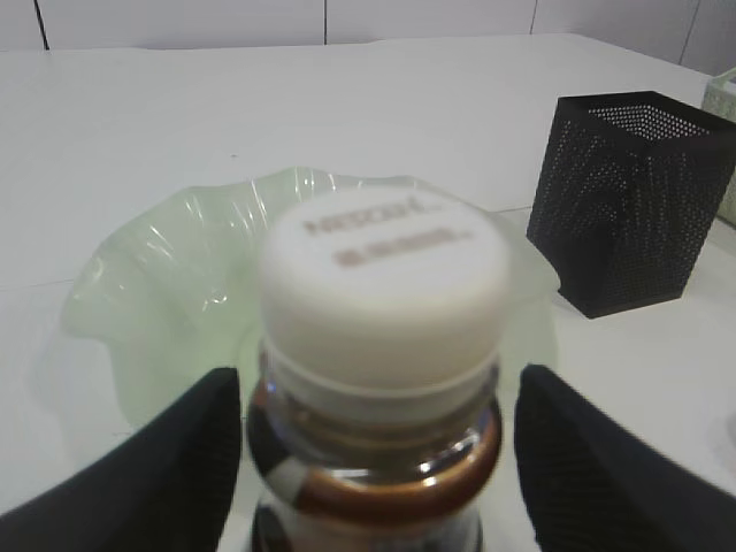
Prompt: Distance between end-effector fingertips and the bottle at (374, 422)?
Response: 5.5cm.

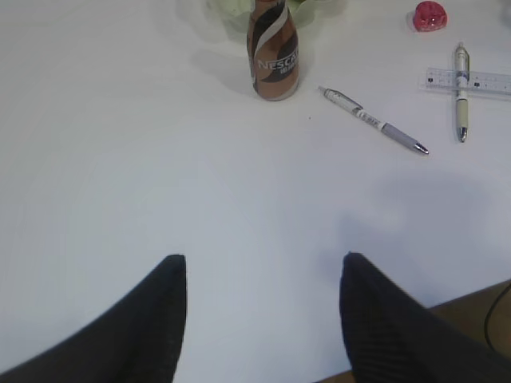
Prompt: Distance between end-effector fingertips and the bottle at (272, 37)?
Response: 33.3cm.

